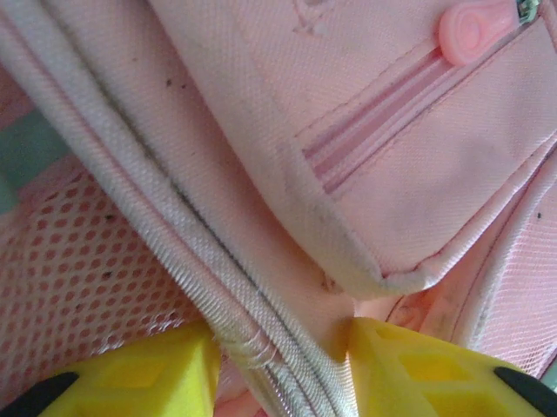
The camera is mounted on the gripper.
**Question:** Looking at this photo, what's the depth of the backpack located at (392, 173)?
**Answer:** approximately 8.8 cm

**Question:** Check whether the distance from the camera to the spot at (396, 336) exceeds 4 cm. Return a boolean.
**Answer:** true

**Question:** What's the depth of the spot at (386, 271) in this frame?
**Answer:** approximately 8.3 cm

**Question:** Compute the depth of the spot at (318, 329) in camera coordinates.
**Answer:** approximately 8.4 cm

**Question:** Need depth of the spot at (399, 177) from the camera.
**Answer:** approximately 9.0 cm

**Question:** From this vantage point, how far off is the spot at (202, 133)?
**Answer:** approximately 6.9 cm

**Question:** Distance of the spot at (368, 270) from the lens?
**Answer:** approximately 7.9 cm

